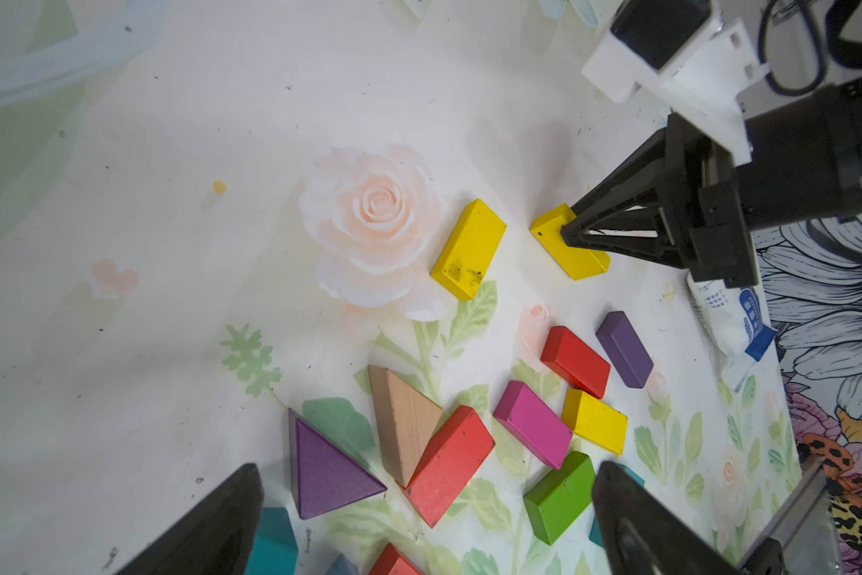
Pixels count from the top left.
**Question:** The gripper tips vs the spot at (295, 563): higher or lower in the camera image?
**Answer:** Higher

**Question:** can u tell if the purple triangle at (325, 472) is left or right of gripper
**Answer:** Left

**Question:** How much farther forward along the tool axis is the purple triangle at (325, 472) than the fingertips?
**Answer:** About 4.1 centimetres

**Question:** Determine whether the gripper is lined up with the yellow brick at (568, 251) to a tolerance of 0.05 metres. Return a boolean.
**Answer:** False

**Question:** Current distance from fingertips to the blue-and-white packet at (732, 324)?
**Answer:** About 41.7 centimetres

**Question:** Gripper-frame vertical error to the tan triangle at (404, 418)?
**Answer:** 4.6 centimetres down

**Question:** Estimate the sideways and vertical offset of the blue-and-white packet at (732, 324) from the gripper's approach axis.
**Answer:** 32.1 centimetres to the right; 10.3 centimetres down

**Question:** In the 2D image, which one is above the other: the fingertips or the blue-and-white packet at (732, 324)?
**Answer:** The blue-and-white packet at (732, 324)

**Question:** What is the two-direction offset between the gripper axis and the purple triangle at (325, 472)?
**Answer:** 4.9 centimetres to the left; 5.0 centimetres down

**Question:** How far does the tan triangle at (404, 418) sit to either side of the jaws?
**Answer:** 1.4 centimetres to the left

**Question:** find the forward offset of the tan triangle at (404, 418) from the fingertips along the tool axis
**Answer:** About 6.8 centimetres

